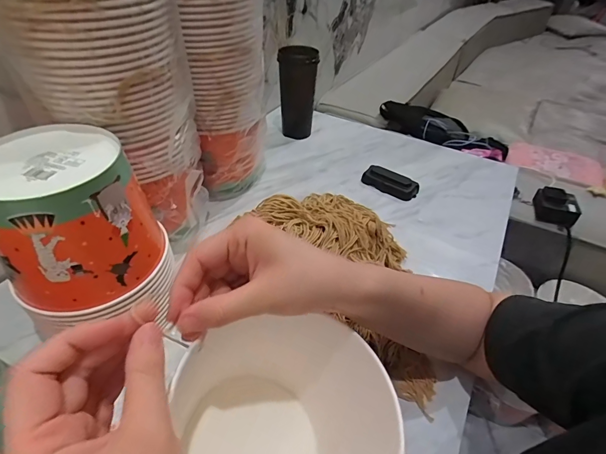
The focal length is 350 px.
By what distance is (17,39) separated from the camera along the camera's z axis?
32.8 cm

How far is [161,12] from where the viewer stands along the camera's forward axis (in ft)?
1.216

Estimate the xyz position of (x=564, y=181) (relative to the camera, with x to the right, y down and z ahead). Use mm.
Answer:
(631, -111, 844)

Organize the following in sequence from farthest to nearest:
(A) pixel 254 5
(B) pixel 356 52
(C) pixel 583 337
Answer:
(B) pixel 356 52 > (A) pixel 254 5 > (C) pixel 583 337

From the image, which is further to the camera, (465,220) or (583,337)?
(465,220)

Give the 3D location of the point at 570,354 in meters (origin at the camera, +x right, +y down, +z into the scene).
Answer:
(0.212, 0.101, 0.277)

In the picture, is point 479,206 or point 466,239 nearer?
point 466,239

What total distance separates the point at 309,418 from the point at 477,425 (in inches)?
30.61

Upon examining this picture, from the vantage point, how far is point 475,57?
5.343 feet

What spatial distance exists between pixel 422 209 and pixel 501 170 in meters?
0.255

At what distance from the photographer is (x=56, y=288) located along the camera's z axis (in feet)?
1.106

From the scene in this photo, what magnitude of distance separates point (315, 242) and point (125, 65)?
0.273 metres

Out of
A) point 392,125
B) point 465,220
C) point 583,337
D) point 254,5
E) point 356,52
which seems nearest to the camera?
point 583,337

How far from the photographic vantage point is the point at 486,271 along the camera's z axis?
0.537 m

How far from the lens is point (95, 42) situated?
13.42 inches

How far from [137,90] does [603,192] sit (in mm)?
972

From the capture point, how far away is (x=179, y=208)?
47.1 centimetres

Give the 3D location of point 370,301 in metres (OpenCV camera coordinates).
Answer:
(0.052, 0.057, 0.270)

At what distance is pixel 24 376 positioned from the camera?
165 millimetres

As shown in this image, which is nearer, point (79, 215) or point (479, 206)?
point (79, 215)

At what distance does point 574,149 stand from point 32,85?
1.601m

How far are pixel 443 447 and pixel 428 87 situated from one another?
146.4 centimetres

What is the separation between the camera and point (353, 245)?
16.49 inches
